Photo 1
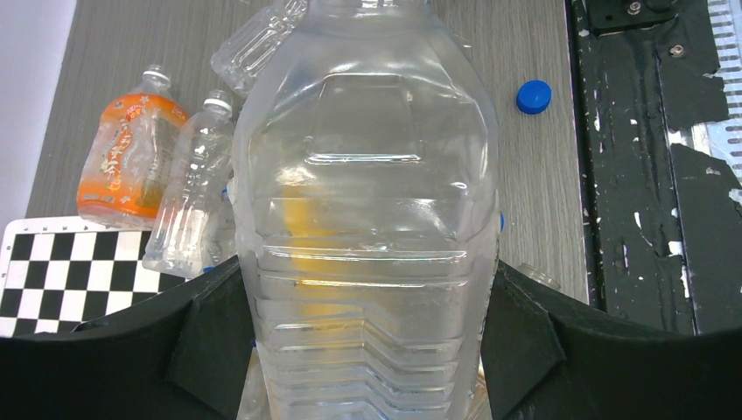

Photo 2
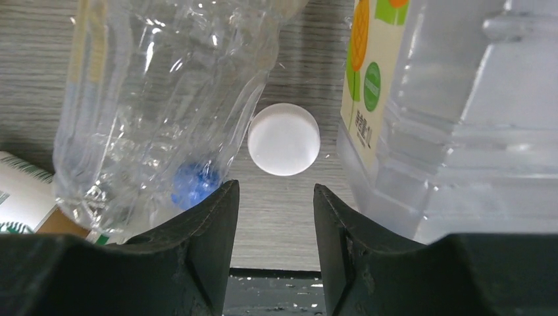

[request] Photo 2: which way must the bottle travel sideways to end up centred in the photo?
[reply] right
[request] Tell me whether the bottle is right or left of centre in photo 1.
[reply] left
